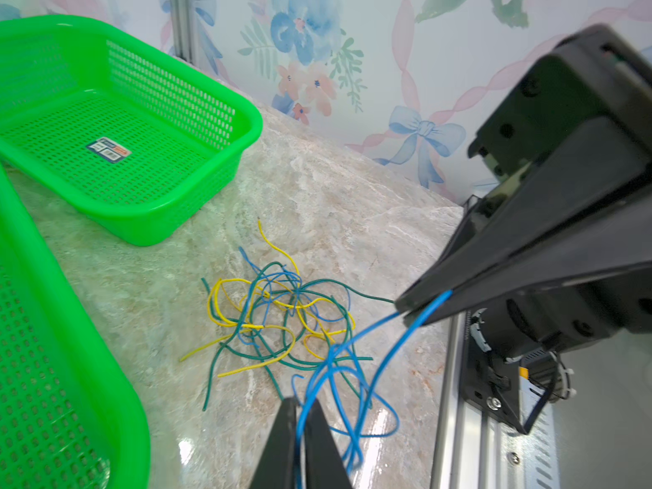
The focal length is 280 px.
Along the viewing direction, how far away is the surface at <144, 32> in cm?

Somewhere near 55.1 centimeters.

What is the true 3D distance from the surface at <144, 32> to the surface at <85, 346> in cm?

My estimate is 63.9 centimeters.

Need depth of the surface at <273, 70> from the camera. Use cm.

61.1 centimeters or so.

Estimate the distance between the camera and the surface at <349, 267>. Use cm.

40.3 centimeters.

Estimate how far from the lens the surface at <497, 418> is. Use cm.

About 33.4 centimeters from the camera.

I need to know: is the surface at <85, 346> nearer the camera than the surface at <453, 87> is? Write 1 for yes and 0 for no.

1

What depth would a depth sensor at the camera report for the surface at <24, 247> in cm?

Close to 20.0 centimeters.

